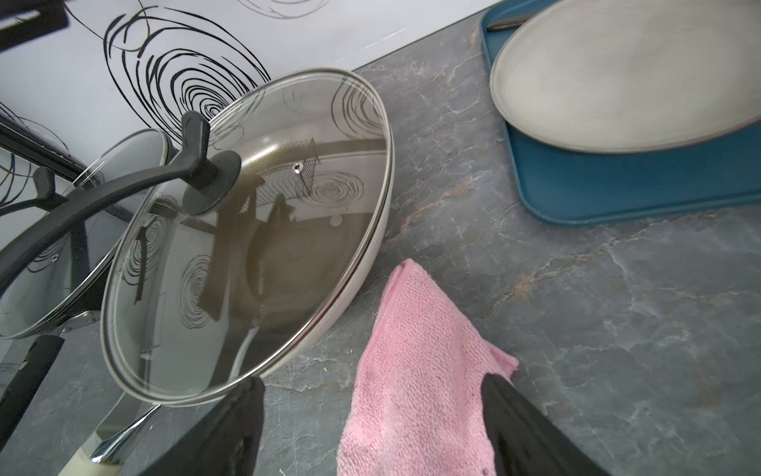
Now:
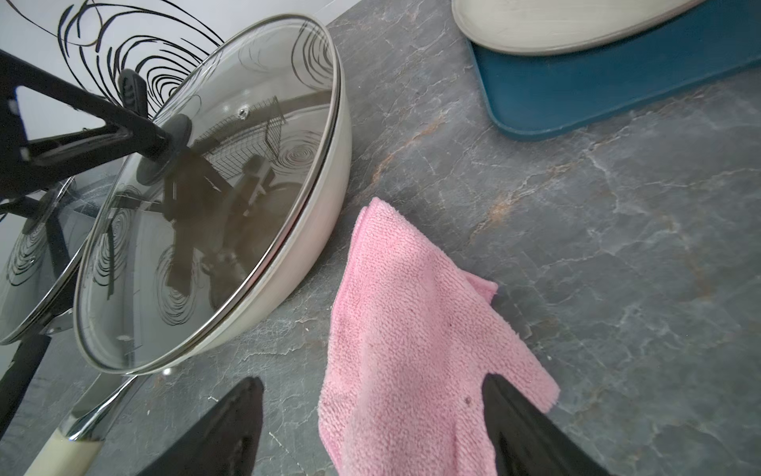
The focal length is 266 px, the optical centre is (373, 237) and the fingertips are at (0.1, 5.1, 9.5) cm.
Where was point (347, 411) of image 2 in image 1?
[367, 466]
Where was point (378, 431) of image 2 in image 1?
out of view
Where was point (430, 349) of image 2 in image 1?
[454, 418]
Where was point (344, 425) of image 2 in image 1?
out of view
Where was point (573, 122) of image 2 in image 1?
[596, 220]
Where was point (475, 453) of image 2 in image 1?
out of view
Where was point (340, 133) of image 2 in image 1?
[388, 200]
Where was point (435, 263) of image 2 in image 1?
[463, 333]
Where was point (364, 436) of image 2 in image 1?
out of view
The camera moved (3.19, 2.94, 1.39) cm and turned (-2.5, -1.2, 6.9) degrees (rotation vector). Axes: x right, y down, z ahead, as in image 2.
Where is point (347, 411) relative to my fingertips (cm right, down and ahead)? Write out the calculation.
Same point in image 1: (367, 466)
Lens distortion: small
Without the rotation = (367, 466) rotated by (2.5, 1.2, -6.9) degrees = (399, 445)
Disparity in x = 399 - 347 = 52 px
Pixels from centre = 399 - 373 = 26 px
Depth = (focal length * move right - pixels from centre * move ahead) / disparity = (266 * 3.19 - 26 * 1.39) / 52 = (848.54 - 36.14) / 52 = 812.4 / 52 = 15.6 cm
Right of the camera ~ -1.5 cm
Down from the camera ~ 9.5 cm
Offset = (right, down, depth) - fingertips = (-1.5, 9.5, 15.6) - (0.1, 5.1, 9.5) = (-1.6, 4.4, 6.1) cm
Between the fingers? no
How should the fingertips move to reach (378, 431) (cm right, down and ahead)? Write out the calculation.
Same point in image 1: out of view, so can't triangulate
Depth by eye ~ 13.7 cm
Right of the camera ~ 0.3 cm
Down from the camera ~ 9.4 cm
Offset = (right, down, depth) - fingertips = (0.3, 9.4, 13.7) - (0.1, 5.1, 9.5) = (0.2, 4.3, 4.2) cm
Between the fingers? no
